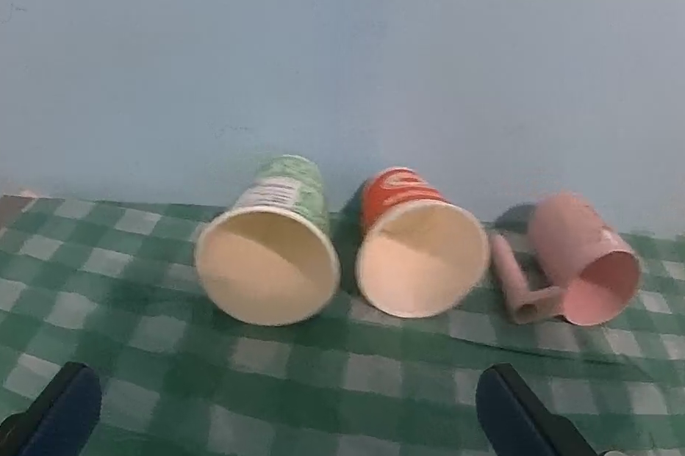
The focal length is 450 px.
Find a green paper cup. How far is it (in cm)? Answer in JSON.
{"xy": [266, 260], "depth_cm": 30.6}
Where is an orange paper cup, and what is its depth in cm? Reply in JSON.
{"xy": [425, 250], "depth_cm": 34.6}
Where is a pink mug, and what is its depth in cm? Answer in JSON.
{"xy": [605, 277], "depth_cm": 30.7}
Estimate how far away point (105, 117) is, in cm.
37.5
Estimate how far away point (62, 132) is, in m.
0.39
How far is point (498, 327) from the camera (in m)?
0.30
